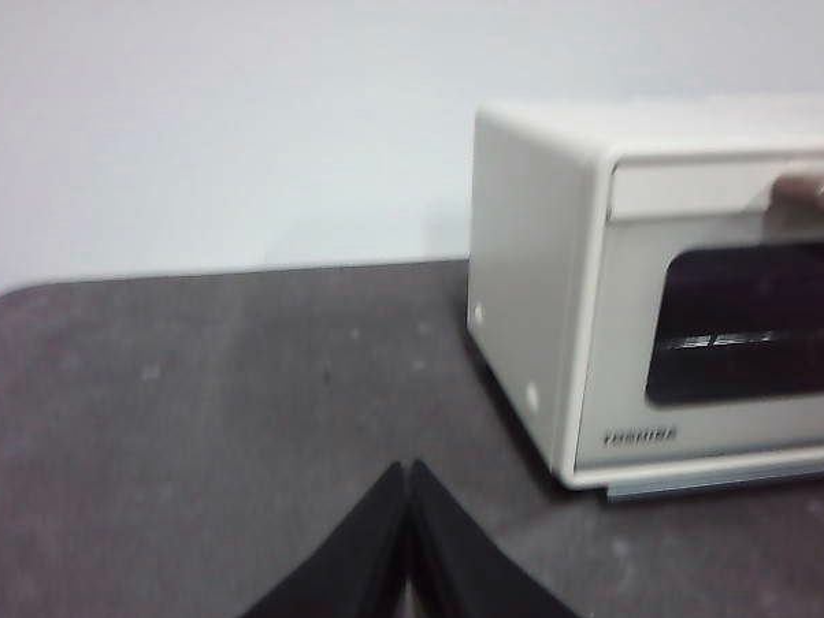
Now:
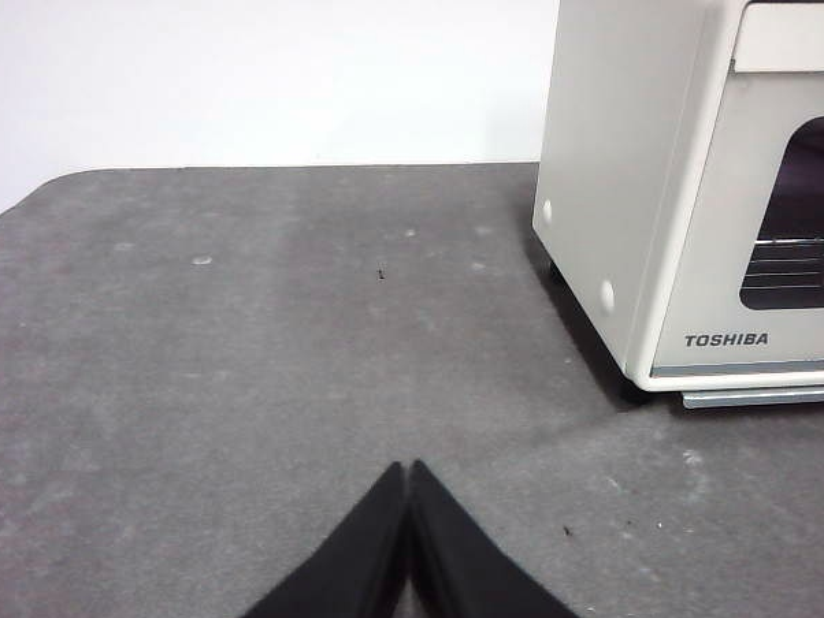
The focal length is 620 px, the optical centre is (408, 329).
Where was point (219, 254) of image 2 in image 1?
[167, 366]
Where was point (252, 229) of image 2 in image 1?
[200, 336]
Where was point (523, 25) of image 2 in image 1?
[452, 141]
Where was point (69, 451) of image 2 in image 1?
[13, 581]
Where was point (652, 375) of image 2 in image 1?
[575, 474]
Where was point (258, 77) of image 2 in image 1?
[206, 191]
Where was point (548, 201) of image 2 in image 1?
[479, 305]
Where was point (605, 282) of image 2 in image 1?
[530, 384]
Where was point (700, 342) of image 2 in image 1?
[615, 441]
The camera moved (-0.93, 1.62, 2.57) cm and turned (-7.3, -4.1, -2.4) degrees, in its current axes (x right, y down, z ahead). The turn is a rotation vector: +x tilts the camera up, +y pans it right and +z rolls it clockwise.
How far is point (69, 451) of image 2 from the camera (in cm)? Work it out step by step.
In image 1: (13, 581)
Lens distortion: small
Corrected for the turn = (13, 581) rotated by (7.3, 4.1, 2.4) degrees = (79, 471)
Shift in y = 471 − 451 = 20 px
Pixels from centre = 471 − 329 = 142 px
Depth = (focal length × move down − pixels from centre × move ahead) / shift = (620 × 1.62 − 142 × 2.57) / 20 = (1004.4 − 364.94) / 20 = 639.46 / 20 = 32.0 cm
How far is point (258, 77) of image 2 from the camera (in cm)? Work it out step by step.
In image 1: (206, 191)
Lens distortion: small
Corrected for the turn = (206, 191) rotated by (7.3, 4.1, 2.4) degrees = (255, 101)
Shift in y = 101 − 77 = 24 px
Pixels from centre = 101 − 329 = -228 px
Depth = (focal length × move down − pixels from centre × move ahead) / shift = (620 × 1.62 − (-228) × 2.57) / 24 = (1004.4 − (-585.96)) / 24 = 1590.36 / 24 = 66.3 cm
